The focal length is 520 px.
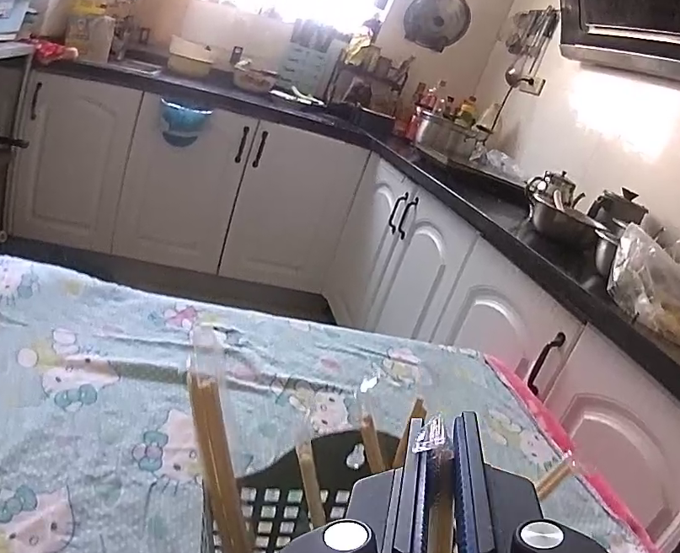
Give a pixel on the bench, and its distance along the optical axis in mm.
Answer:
[13,418], 391 mm

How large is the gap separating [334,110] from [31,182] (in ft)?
3.930

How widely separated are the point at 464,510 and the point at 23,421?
1.468ft

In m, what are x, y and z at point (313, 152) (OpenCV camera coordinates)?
(-0.101, -0.429, 1.774)

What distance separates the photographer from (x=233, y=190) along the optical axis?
5.781 ft

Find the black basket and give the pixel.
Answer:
[300, 511]

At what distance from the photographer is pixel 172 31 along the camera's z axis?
192.9 centimetres

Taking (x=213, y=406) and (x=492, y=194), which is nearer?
(x=213, y=406)

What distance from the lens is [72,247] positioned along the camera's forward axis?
5.610 feet

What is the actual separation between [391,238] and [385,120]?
0.737 m

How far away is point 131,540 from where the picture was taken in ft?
1.087

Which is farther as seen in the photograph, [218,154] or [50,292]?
[218,154]

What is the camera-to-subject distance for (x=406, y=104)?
2181mm

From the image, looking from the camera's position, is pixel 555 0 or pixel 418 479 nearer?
pixel 418 479

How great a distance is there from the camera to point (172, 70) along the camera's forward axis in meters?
1.828

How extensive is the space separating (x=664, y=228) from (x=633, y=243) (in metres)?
0.661

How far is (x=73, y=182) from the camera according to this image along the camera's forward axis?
161.3cm

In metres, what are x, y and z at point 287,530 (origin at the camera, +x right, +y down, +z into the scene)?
(-0.038, 0.158, 0.299)

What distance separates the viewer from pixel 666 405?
0.571 m
